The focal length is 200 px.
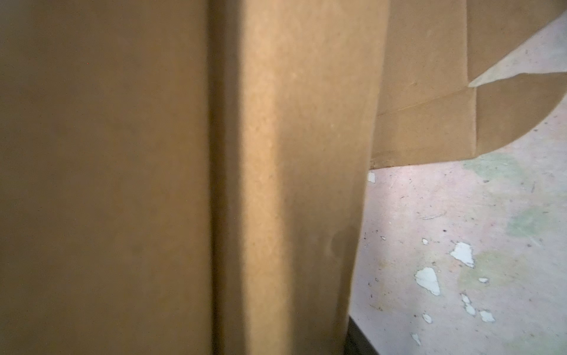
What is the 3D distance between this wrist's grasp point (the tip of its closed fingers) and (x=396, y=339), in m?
0.176

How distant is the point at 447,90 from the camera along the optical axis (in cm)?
15.5

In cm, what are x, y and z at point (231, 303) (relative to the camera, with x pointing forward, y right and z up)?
(6.7, -1.5, -3.4)

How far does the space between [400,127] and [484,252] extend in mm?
110

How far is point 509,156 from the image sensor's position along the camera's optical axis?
132mm

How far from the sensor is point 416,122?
0.173m

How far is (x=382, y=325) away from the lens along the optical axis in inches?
8.06

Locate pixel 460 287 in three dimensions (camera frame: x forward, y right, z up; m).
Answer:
(0.154, 0.144, -0.068)

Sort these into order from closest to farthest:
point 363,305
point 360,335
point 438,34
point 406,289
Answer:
point 360,335 → point 438,34 → point 406,289 → point 363,305

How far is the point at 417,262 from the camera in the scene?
0.580ft

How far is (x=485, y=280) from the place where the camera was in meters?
0.142

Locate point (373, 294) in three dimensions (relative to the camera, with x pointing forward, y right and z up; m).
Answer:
(0.212, 0.105, -0.100)

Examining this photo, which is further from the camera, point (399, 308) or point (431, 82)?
point (399, 308)

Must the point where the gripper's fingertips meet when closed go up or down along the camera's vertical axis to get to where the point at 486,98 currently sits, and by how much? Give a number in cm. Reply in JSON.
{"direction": "up", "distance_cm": 11.3}

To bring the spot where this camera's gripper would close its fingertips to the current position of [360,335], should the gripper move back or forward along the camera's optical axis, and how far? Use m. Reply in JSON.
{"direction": "back", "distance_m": 0.024}

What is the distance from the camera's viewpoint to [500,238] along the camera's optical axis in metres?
0.136

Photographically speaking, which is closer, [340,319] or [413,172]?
[340,319]

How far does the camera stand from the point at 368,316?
0.218 meters

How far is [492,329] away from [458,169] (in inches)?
4.25

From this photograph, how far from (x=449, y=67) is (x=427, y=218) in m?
0.112

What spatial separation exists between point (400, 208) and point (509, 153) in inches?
3.01

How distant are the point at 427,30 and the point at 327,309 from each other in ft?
0.713

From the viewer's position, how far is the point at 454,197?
155 mm

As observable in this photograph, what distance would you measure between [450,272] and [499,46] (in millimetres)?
153

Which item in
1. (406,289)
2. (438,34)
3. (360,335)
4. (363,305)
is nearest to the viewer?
(360,335)

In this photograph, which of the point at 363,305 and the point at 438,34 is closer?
the point at 438,34

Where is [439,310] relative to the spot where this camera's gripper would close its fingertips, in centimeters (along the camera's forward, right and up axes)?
(7.1, 13.8, -4.0)
